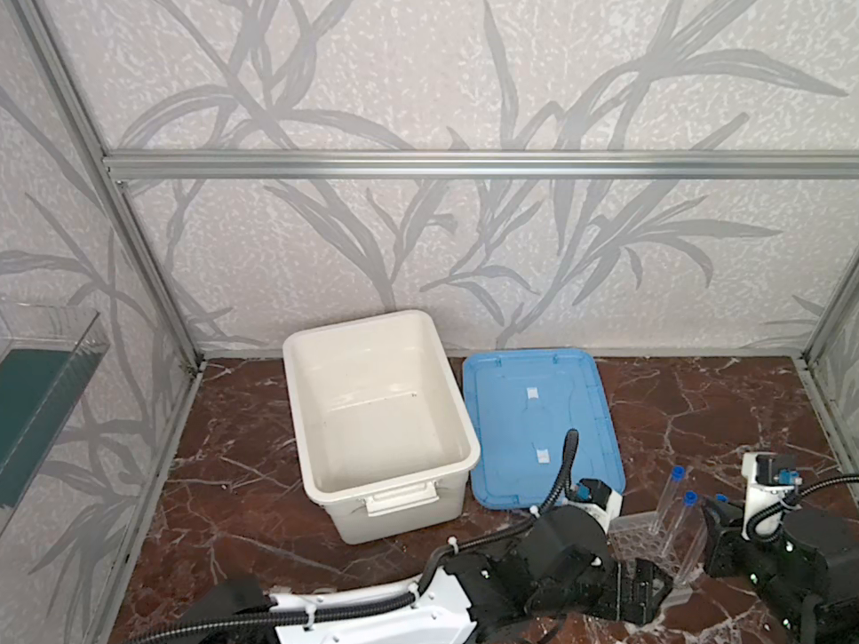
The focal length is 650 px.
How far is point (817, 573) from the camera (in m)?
0.577
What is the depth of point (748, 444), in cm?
111.3
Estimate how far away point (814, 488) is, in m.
0.650
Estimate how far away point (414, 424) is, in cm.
113.3
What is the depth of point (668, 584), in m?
0.737
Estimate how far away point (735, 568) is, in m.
0.699
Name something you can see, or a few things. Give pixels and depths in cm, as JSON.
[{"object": "white plastic storage bin", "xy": [384, 435], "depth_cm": 111.4}]
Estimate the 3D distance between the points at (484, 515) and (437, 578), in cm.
44.1
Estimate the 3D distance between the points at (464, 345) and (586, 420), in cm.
28.8
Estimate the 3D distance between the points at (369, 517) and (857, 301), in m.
0.925
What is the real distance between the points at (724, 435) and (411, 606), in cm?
76.5
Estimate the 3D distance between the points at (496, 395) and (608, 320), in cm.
26.7
